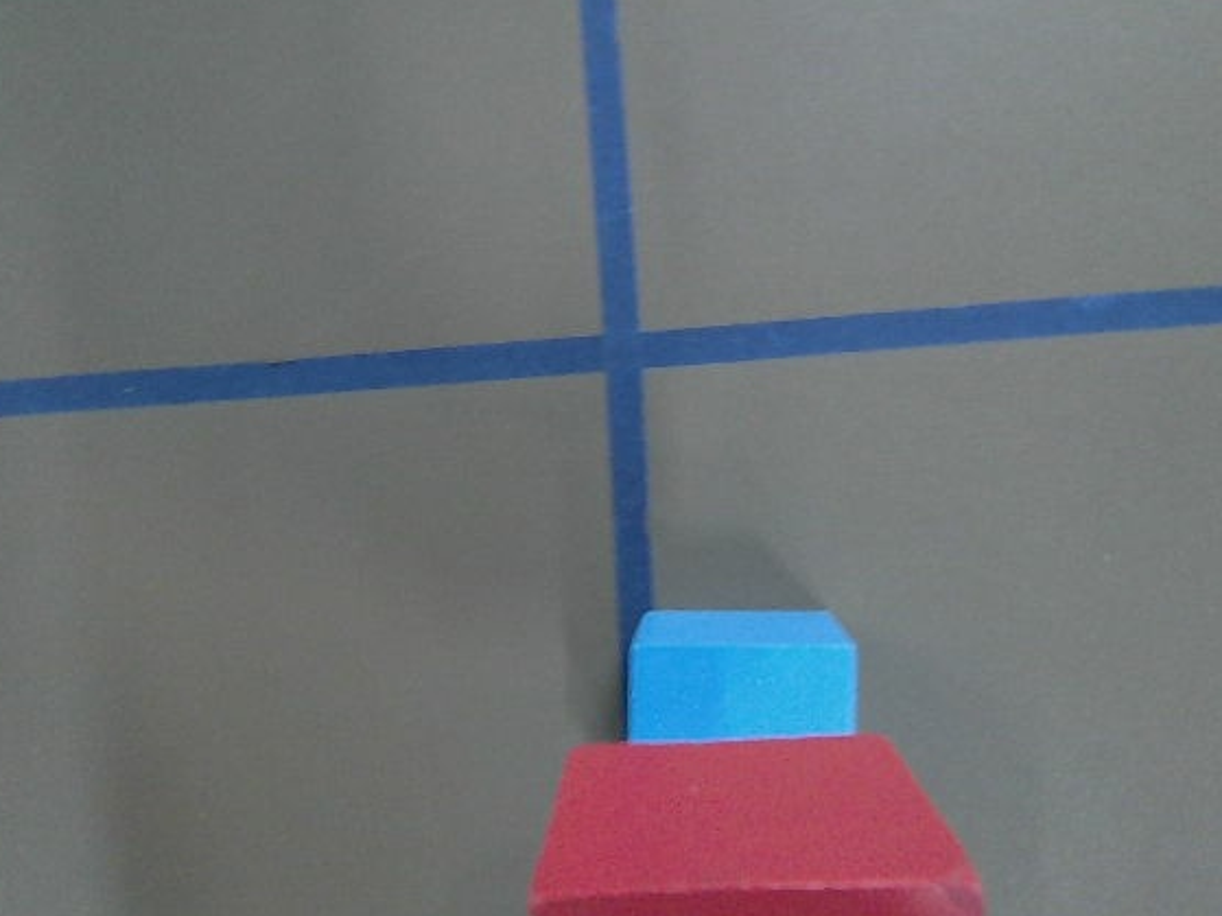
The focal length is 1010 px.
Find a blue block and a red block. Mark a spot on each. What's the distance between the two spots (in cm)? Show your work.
Blue block: at (713, 672), depth: about 22.5 cm
Red block: at (737, 862), depth: about 12.4 cm
Gap across the image: about 0.3 cm
Depth gap = 22.5 - 12.4 = 10.1 cm
Distance = sqrt(gap across the image^2 + depth gap^2) = sqrt(0.3^2 + 10.1^2) = 10.1 cm
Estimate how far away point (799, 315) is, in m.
0.274
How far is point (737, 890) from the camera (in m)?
0.119
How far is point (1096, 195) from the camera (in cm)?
27.1
